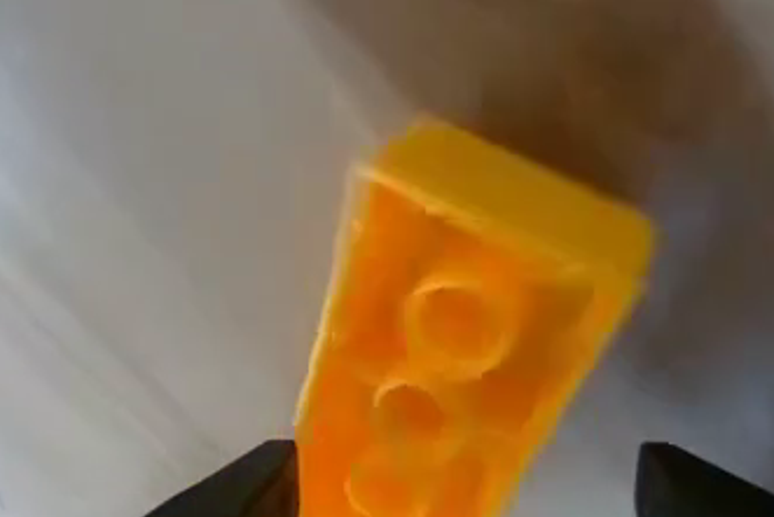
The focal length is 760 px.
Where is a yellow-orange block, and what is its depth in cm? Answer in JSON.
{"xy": [454, 366], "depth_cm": 8.9}
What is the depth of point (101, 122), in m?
0.106
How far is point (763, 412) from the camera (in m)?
0.107
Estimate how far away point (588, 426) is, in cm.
11.6
